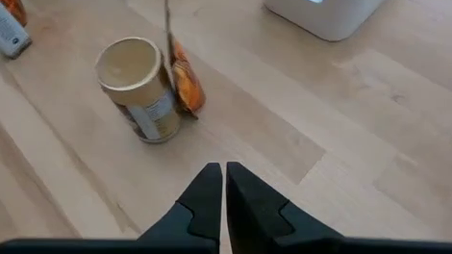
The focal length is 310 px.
**To slide the tan-topped tub at pixel (139, 85) to the horizontal centre of the photo, which way should it move, right or left?**
Right

**Is the tan-topped tub at pixel (139, 85)'s pixel x-coordinate less than half the image width?**
Yes

